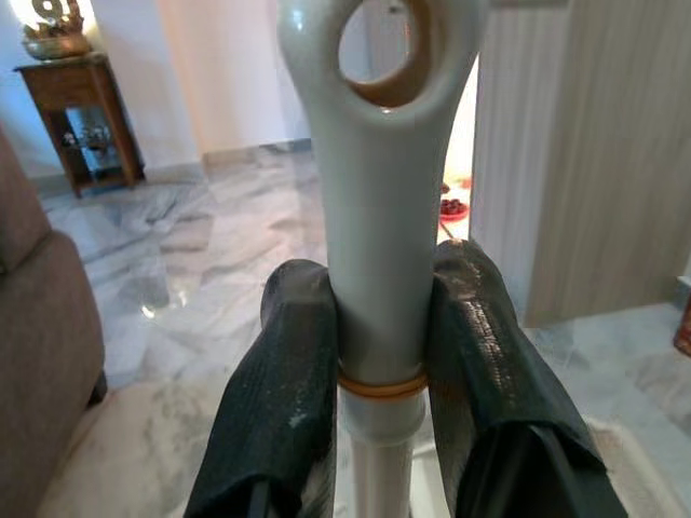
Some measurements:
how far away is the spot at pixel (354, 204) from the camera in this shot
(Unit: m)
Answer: 0.071 m.
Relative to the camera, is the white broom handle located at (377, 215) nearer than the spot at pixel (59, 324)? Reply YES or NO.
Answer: YES.
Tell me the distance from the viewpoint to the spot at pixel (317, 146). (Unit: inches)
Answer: 2.7 in.
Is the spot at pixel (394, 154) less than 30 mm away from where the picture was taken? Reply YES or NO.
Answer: NO.
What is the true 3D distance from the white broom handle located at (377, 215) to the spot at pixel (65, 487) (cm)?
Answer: 114.8 cm.
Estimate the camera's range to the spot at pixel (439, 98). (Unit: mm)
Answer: 65 mm.
